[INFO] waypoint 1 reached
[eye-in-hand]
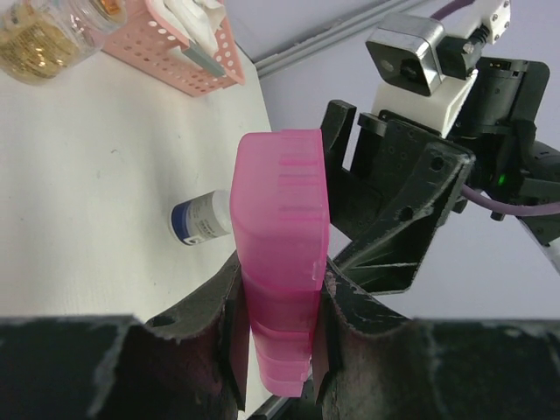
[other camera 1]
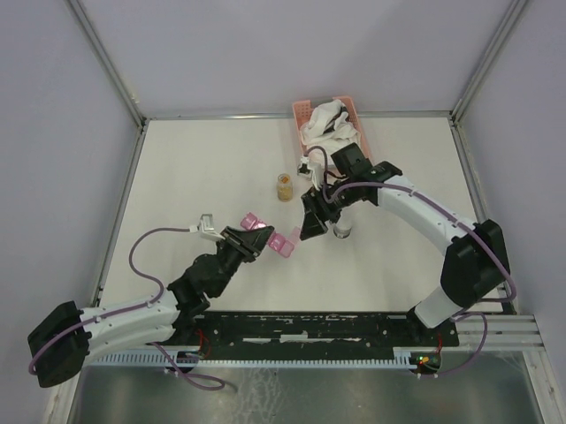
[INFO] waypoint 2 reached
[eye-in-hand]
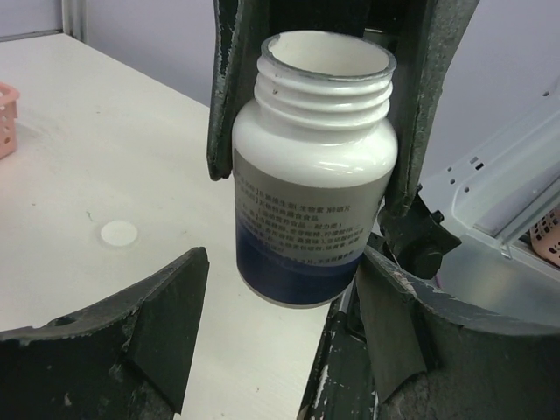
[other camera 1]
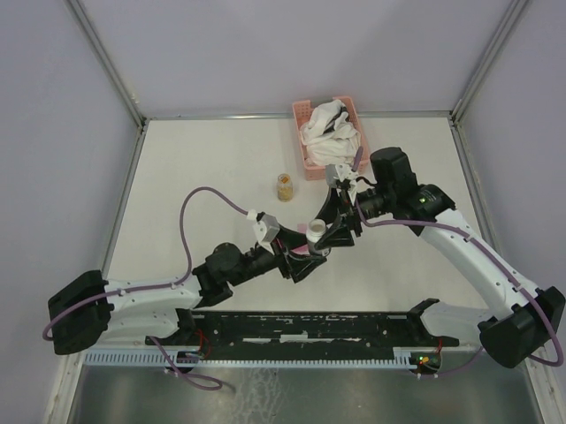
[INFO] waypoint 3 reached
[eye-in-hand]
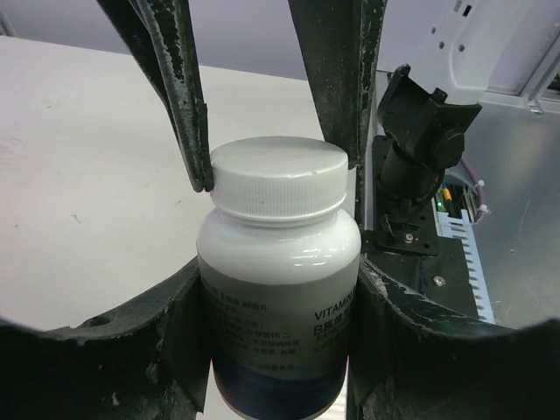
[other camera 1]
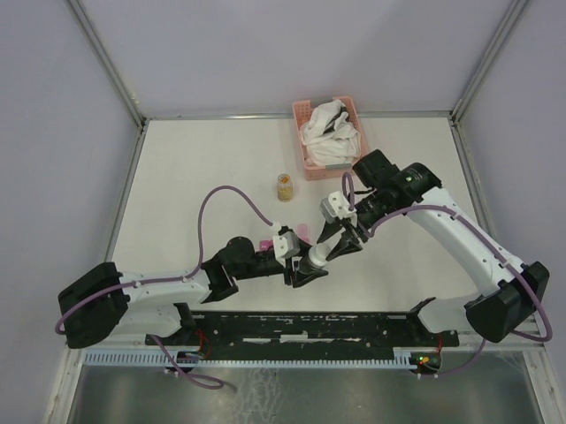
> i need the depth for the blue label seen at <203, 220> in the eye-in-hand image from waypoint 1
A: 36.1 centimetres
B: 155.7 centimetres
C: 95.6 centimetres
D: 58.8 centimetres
A
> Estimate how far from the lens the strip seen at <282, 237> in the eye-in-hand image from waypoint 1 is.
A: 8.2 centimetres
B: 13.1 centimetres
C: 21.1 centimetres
A
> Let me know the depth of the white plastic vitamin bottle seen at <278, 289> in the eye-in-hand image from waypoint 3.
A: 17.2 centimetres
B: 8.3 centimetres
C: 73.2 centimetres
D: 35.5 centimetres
B
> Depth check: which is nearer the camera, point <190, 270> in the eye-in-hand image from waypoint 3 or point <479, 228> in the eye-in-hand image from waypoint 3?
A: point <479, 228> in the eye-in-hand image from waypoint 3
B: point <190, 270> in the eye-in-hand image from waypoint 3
B
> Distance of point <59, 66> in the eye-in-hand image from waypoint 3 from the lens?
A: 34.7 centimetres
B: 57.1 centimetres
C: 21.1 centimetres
B
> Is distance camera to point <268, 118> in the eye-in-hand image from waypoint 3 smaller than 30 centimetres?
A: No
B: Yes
A
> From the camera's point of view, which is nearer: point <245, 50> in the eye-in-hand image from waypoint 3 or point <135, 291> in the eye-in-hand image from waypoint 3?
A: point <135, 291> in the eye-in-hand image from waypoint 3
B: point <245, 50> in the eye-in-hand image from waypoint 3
A
